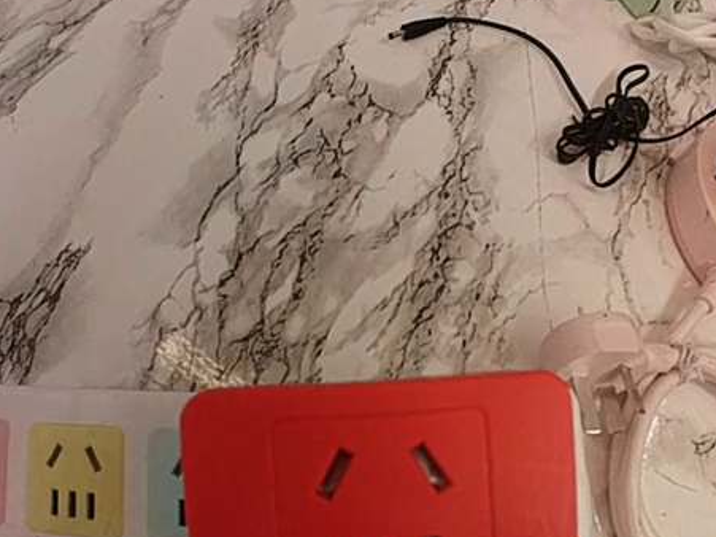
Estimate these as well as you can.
- camera-to-point (183, 153) distance: 219 mm
- camera-to-point (624, 223) distance: 216 mm
- camera-to-point (81, 42) distance: 246 mm
- camera-to-point (469, 115) distance: 234 mm
